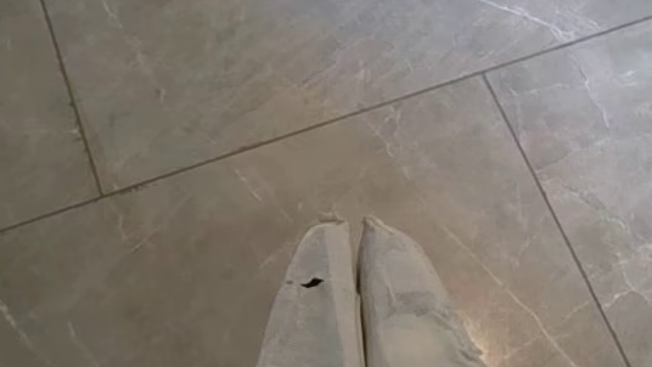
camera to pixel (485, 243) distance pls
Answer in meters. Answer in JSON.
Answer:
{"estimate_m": 0.773}
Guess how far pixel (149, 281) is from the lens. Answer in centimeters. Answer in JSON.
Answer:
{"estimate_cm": 74.4}
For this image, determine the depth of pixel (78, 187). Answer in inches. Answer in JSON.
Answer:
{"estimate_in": 30.8}
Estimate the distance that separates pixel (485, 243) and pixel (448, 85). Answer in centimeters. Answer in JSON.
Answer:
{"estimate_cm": 17.8}
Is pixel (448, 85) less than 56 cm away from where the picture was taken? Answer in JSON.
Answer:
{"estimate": false}
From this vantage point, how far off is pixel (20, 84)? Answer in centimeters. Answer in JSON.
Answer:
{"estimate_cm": 83.2}
